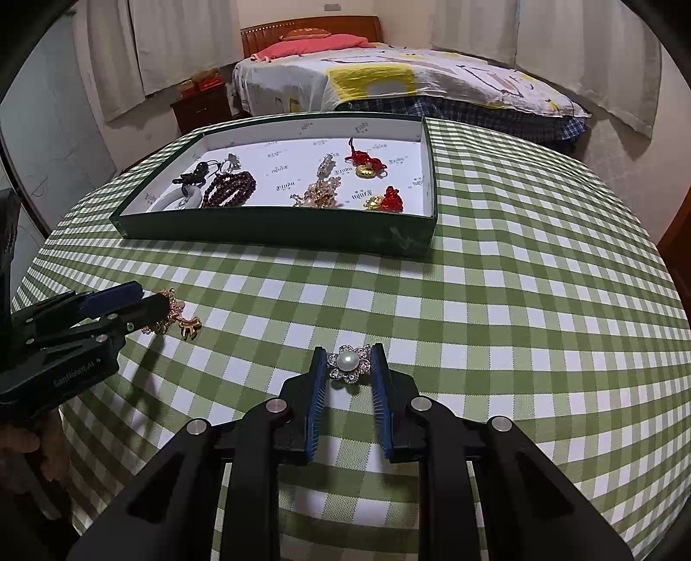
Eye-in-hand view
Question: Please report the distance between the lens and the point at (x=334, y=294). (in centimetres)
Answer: 16.1 cm.

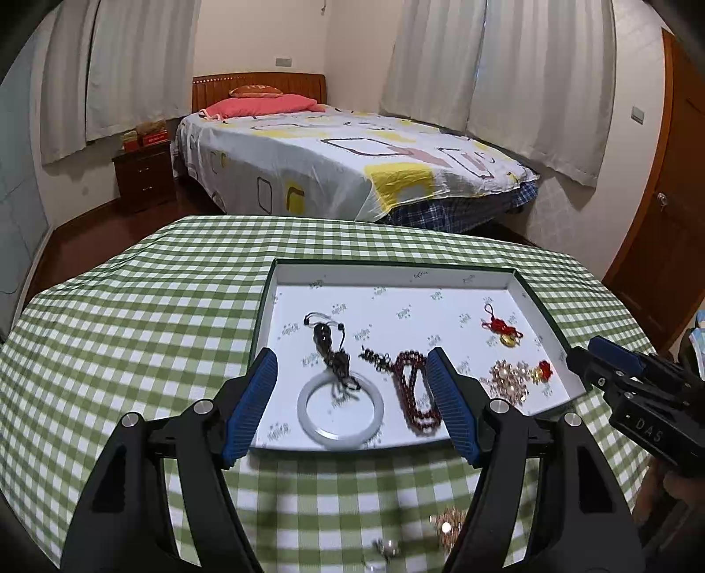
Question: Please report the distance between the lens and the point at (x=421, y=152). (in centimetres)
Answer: 77.7 cm.

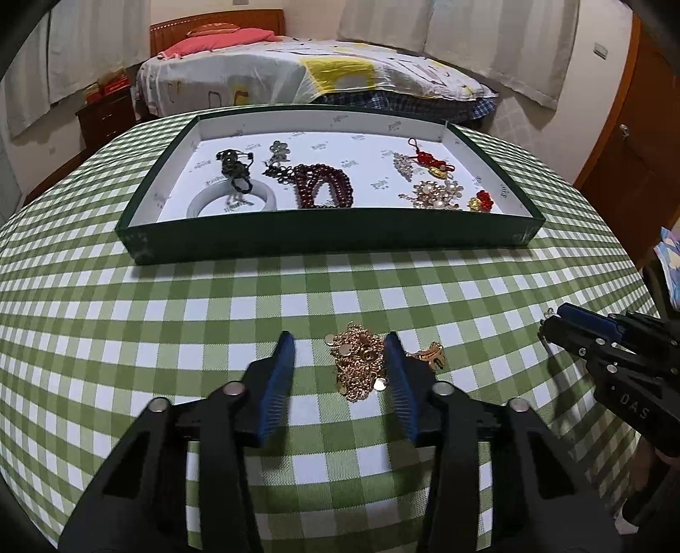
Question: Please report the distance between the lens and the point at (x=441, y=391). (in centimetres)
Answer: 7.5 cm.

